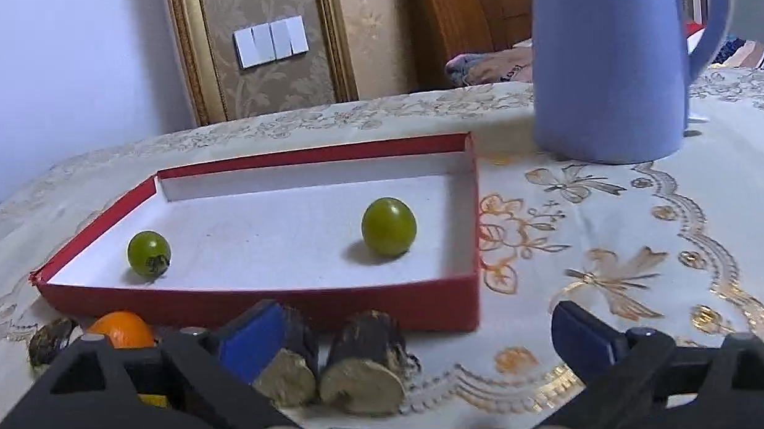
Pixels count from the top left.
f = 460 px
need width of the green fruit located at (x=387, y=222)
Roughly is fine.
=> My estimate is 34 millimetres.
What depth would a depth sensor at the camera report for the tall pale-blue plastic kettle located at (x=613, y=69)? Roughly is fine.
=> I'd estimate 334 millimetres.
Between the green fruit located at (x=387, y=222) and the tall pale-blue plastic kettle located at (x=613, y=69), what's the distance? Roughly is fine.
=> It's about 219 millimetres.
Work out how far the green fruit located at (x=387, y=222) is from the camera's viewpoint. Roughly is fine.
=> Estimated at 272 millimetres.
